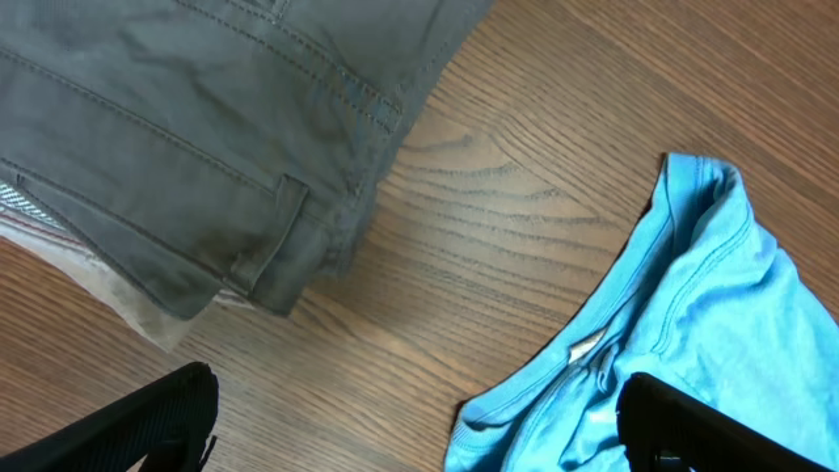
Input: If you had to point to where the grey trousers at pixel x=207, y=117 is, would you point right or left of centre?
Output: Left
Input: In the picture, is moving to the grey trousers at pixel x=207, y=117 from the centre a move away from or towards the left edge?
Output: Towards
